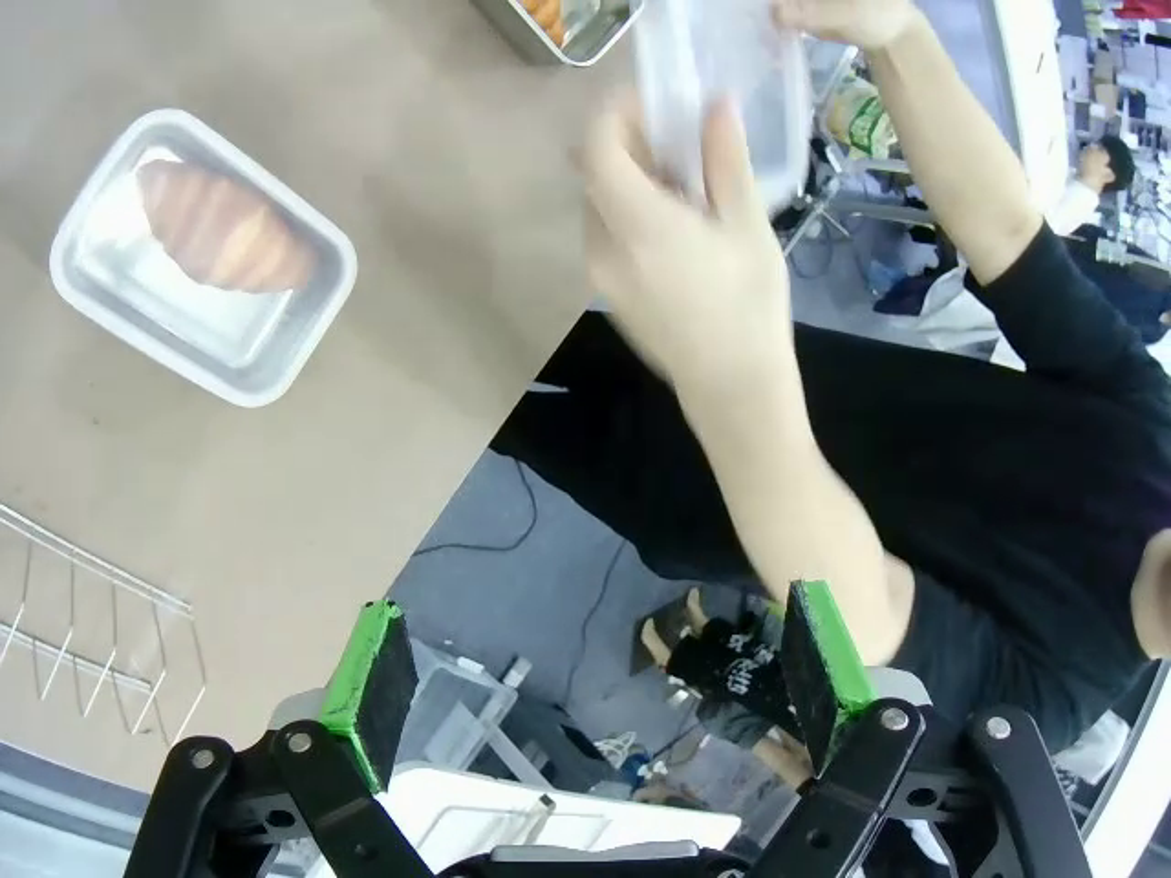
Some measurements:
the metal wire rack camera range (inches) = 16.7
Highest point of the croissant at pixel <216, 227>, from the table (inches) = 1.9
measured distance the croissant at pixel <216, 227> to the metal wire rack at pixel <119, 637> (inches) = 12.9
